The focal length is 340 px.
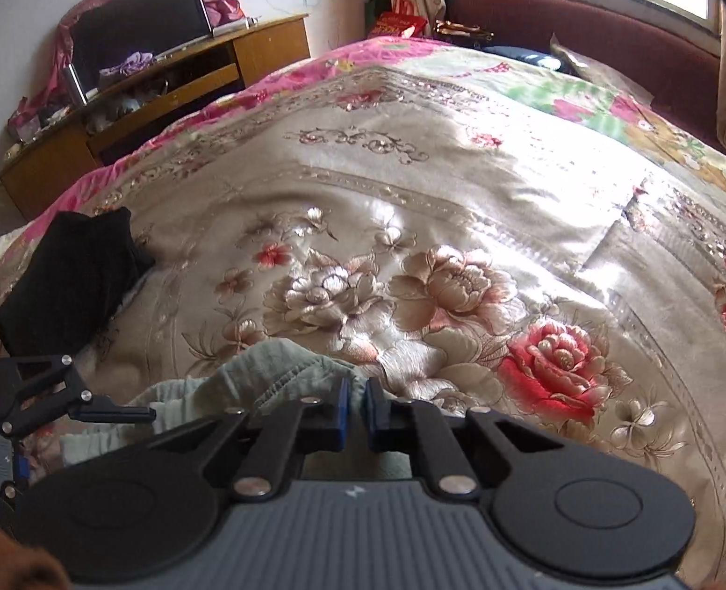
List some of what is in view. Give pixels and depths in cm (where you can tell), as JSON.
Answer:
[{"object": "wooden cabinet", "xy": [172, 91], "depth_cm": 96.3}, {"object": "black garment", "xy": [74, 278], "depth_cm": 30.2}, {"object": "pants", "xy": [275, 362]}]

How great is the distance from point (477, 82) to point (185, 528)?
0.849 metres

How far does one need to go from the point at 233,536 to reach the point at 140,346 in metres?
0.308

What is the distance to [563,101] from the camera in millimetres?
587

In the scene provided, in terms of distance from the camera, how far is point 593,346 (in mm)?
242

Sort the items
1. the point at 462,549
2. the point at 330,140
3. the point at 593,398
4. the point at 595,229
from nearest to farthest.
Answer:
the point at 462,549
the point at 593,398
the point at 595,229
the point at 330,140

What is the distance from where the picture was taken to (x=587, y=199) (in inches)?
13.98

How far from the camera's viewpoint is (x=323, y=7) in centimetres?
159.3

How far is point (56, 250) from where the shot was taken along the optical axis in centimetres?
32.2

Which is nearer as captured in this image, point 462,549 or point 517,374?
point 462,549

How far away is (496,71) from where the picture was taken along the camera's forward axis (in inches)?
28.19

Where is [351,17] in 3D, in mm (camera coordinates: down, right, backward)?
(-1821, -59, -1755)

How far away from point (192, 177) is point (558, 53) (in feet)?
5.589

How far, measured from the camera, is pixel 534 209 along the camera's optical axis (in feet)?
1.154

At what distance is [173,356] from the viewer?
0.269 metres

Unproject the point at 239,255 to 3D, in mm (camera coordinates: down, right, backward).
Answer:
(-41, -125, -338)

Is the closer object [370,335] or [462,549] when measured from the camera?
[462,549]

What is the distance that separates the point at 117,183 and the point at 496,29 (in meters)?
1.920
